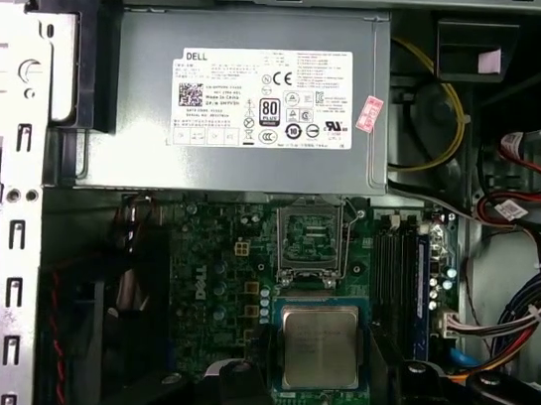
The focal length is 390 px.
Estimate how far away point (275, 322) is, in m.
0.15
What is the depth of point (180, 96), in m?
0.17
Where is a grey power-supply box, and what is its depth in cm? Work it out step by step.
Position in the image: (240, 99)
Edge pixels: (231, 189), (237, 8)
Size in pixels = sqrt((237 - 231)^2 + (189 - 8)^2) = 181 px
Physical size ≈ 7.9 cm
Distance from the camera = focal length * physical size / size in pixels = 390 * 7.9 / 181 = 17.0 cm
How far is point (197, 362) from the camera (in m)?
0.30
